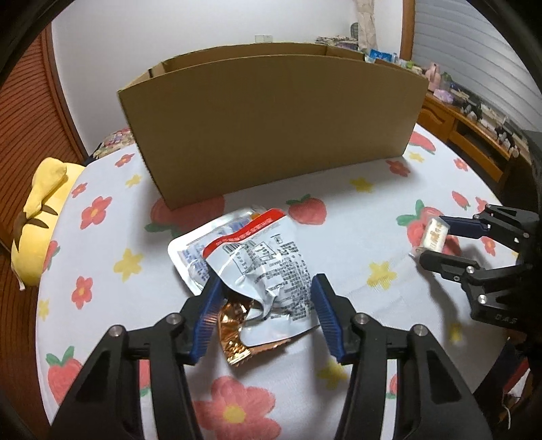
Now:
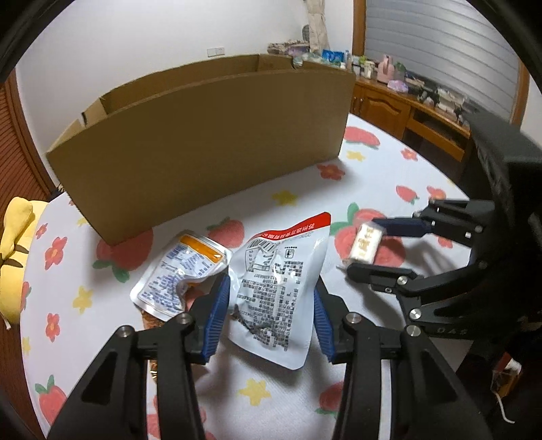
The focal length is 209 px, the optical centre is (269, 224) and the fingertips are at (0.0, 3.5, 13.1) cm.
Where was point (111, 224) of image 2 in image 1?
[181, 182]
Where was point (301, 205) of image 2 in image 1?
[375, 194]
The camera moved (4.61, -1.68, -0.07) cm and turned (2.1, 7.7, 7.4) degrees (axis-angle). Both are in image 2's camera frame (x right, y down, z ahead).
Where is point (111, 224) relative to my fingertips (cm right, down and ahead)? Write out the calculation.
In image 1: (181, 182)
Lens distortion: too large to triangulate
Estimated depth ≈ 15.4 cm
Right of the camera ≈ -14.9 cm
Down from the camera ≈ 0.0 cm
From the fingertips = (right, down, depth) − fingertips = (-14.9, 0.0, 15.4) − (0.0, 3.5, 13.1) = (-14.9, -3.5, 2.3) cm
Between the fingers? no
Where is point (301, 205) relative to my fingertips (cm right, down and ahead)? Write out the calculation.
In image 1: (375, 194)
Lens distortion: too large to triangulate
Estimated depth ≈ 20.7 cm
Right of the camera = (x − centre x) × depth / focal length = (301 − 269) × 20.7 / 209 = 3.2 cm
Down from the camera = (y − centre y) × depth / focal length = (205 − 224) × 20.7 / 209 = -1.9 cm
From the fingertips = (right, down, depth) − fingertips = (3.2, -1.9, 20.7) − (0.0, 3.5, 13.1) = (3.2, -5.4, 7.6) cm
Between the fingers? no
